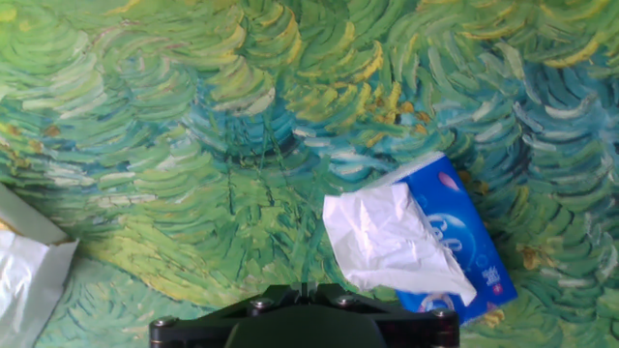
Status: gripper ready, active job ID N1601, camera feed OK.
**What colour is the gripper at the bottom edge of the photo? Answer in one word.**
Black

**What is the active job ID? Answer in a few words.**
N1601

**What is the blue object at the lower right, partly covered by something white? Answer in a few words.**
a packet of tissues

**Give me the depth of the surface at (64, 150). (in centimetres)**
39.9 cm.

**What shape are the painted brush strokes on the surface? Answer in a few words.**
short curved strokes

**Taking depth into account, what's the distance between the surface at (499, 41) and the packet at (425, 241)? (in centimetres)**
19.2 cm.

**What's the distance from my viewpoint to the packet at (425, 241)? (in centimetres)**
35.0 cm.

